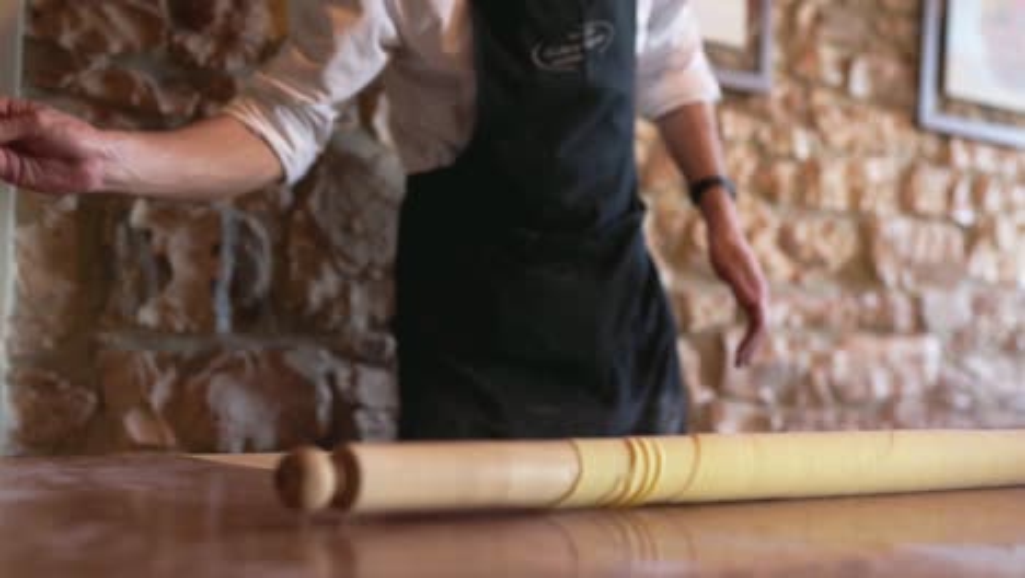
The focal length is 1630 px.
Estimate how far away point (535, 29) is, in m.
1.685
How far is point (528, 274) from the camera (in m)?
1.722
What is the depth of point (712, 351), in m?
2.240
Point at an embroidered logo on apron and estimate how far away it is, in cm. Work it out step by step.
Pixel: (574, 47)
Opposite edges: (535, 64), (614, 29)
Apparent span = √((614 - 535)² + (64 - 29)²) = 86 px
Real span ≈ 9.0 cm
Depth = focal length × real span / apparent span = 1630 × 9.0 / 86 = 170.6 cm
